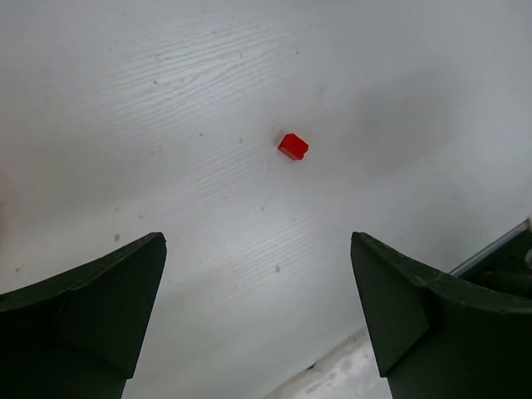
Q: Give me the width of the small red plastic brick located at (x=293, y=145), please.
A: I'd put it at 0.9 inches.
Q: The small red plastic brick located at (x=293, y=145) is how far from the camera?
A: About 11.3 inches.
